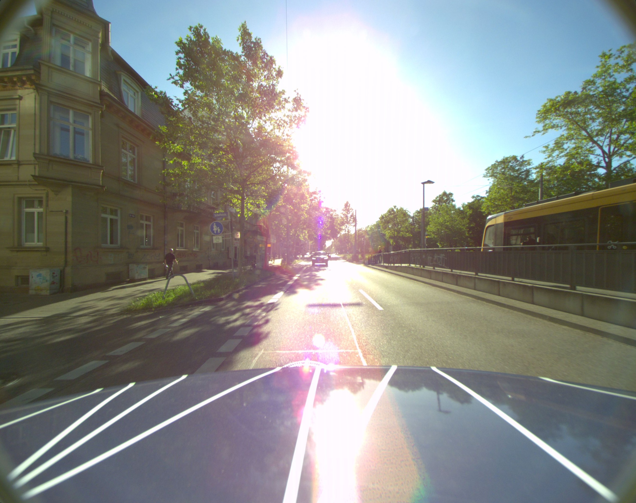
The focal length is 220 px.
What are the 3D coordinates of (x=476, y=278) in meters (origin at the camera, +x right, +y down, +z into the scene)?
(5.20, 0.82, 7.37)

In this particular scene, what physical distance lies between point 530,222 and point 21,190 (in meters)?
20.8

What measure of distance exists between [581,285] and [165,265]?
1618 centimetres

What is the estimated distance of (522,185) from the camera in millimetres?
30111

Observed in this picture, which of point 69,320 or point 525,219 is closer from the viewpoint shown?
point 69,320

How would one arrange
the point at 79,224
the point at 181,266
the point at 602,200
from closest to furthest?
the point at 602,200, the point at 79,224, the point at 181,266

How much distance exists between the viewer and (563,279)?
478 cm

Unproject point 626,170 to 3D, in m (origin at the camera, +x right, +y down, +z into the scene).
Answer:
(29.27, -7.91, 21.29)

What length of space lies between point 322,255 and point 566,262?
23.5 metres

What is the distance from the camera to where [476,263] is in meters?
7.42

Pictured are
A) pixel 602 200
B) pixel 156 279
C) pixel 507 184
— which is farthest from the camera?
pixel 507 184

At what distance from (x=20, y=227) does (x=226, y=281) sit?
806 cm

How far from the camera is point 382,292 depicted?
8508 mm

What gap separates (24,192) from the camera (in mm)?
8788

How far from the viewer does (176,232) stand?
15.0 metres

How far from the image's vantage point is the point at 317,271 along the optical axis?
19083mm

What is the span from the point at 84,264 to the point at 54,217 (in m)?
2.03

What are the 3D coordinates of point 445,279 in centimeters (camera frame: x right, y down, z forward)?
(510, 102, 899)

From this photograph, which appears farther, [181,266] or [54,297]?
[181,266]

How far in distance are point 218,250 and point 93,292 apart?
12.0 meters

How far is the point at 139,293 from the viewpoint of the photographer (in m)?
9.27

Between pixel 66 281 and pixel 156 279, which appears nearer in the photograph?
pixel 66 281

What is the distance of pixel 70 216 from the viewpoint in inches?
344
